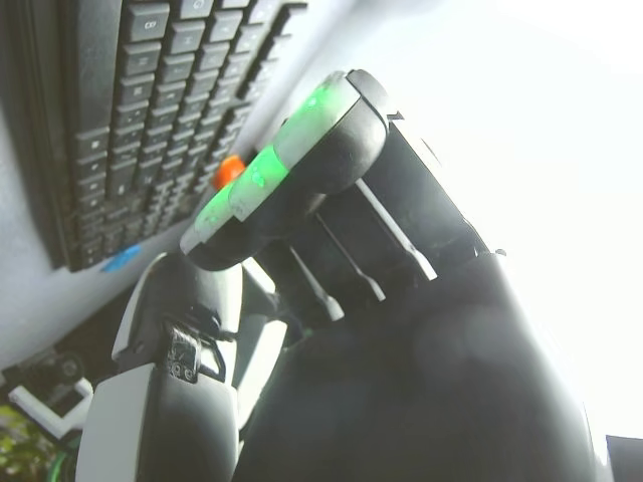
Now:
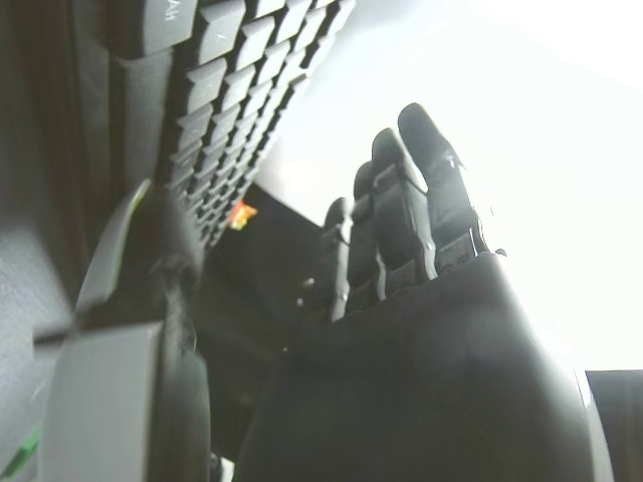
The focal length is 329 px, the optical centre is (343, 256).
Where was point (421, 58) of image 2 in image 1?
[444, 57]
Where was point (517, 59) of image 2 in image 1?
[539, 75]
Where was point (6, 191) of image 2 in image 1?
out of view
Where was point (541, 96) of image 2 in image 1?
[557, 118]
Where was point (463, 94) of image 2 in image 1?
[480, 102]
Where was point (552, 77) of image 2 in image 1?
[570, 99]
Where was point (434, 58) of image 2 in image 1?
[457, 59]
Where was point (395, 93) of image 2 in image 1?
[413, 89]
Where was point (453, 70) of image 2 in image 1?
[474, 75]
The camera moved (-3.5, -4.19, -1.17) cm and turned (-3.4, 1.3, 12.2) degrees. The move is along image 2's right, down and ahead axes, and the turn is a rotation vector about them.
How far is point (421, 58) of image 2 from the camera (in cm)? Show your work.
Match in image 1: (444, 57)
Lens distortion: small
With the camera's turn undone = (444, 57) rotated by (3.4, -1.3, -12.2) degrees = (392, 14)
Disparity in y = 14 - 58 = -44 px
Pixels from centre = 14 - 256 = -242 px
Depth = (focal length * move down - pixels from centre * move ahead) / disparity = (329 * (-4.19) - (-242) * (-1.17)) / (-44) = (-1378.51 - 283.14) / (-44) = -1661.65 / (-44) = 37.8 cm
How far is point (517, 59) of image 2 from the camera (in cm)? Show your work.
Match in image 1: (539, 75)
Lens distortion: small
With the camera's turn undone = (539, 75) rotated by (3.4, -1.3, -12.2) degrees = (491, 13)
Disparity in y = 13 - 59 = -46 px
Pixels from centre = 13 - 256 = -243 px
Depth = (focal length * move down - pixels from centre * move ahead) / disparity = (329 * (-4.19) - (-243) * (-1.17)) / (-46) = (-1378.51 - 284.31) / (-46) = -1662.82 / (-46) = 36.1 cm
